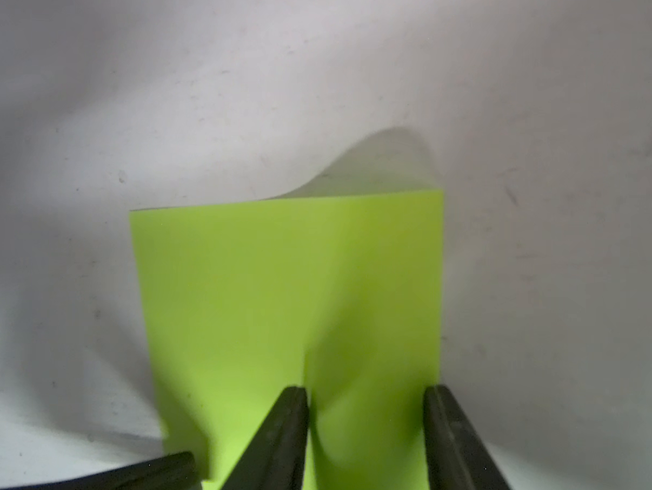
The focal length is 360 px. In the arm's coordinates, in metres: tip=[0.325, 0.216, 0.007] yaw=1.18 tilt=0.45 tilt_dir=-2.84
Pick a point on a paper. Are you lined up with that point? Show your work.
Paper: at (290, 291)
Going straight down, the gripper lands at: (364, 404)
Error right in the picture ≈ -0.020 m
Error up in the picture ≈ 0.027 m
Picture right, in the arm's axes = (cos(yaw), sin(yaw)) = (cos(1.18), sin(1.18)) = (0.381, 0.925)
Picture up, in the arm's axes = (-sin(yaw), cos(yaw)) = (-0.925, 0.381)
Move = error right · picture right + error up · picture up = -0.020 · (0.381, 0.925) + 0.027 · (-0.925, 0.381) = (-0.033, -0.008) m
Target = tip + move = (0.325, 0.216) + (-0.033, -0.008) = (0.292, 0.208) m
Length of the move = √((-0.033)² + (-0.008)²) = 0.034 m
Lined up (within 0.02 m)? 0.034 ≥ 0.02, so no
